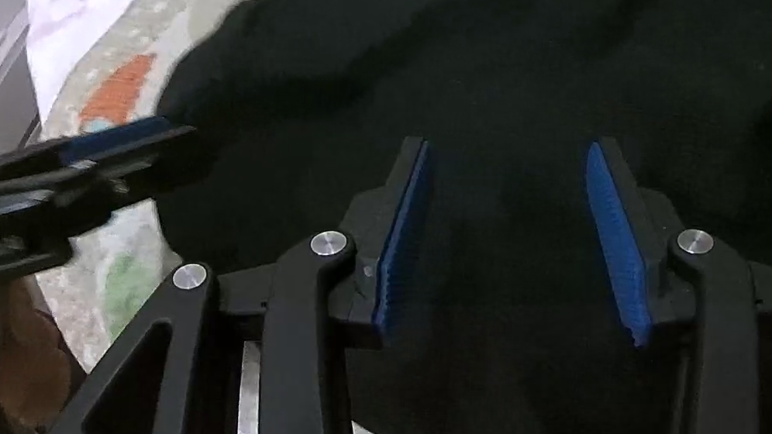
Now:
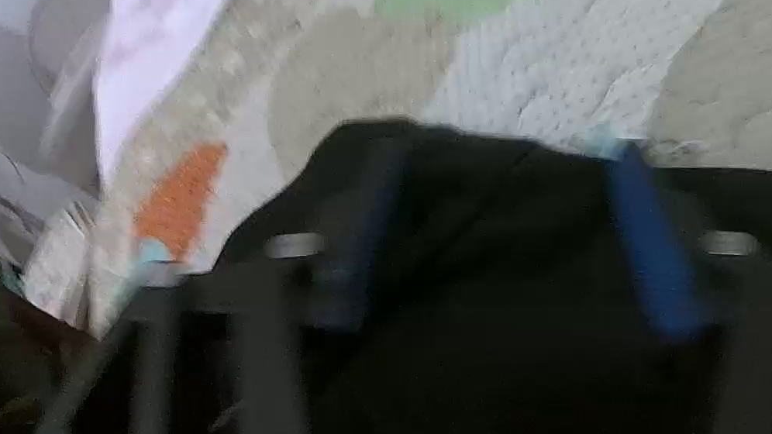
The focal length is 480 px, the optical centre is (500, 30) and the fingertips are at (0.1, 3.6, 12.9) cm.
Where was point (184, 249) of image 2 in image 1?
[123, 117]
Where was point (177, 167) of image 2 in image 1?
[118, 72]
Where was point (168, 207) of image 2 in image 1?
[110, 96]
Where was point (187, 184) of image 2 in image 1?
[127, 79]
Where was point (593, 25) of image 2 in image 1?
out of view
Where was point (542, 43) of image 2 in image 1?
out of view
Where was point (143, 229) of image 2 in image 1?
[87, 116]
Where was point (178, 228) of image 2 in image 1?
[119, 106]
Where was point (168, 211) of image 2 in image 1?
[110, 99]
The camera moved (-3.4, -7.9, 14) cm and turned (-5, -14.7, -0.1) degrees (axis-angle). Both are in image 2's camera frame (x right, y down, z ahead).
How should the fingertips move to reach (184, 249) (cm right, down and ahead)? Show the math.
In image 1: (123, 117)
Lens distortion: too large to triangulate
Estimated depth ≈ 19.6 cm
Right of the camera ≈ -17.0 cm
Down from the camera ≈ 11.8 cm
From the fingertips = (right, down, depth) − fingertips = (-17.0, 11.8, 19.6) − (0.1, 3.6, 12.9) = (-17.1, 8.2, 6.7) cm
Would the fingertips close on that exact spot? no
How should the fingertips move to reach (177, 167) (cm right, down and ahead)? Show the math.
In image 1: (118, 72)
Lens distortion: too large to triangulate
Estimated depth ≈ 23.9 cm
Right of the camera ≈ -20.0 cm
Down from the camera ≈ 8.5 cm
From the fingertips = (right, down, depth) − fingertips = (-20.0, 8.5, 23.9) − (0.1, 3.6, 12.9) = (-20.1, 4.9, 11.0) cm
Would the fingertips close on that exact spot? no
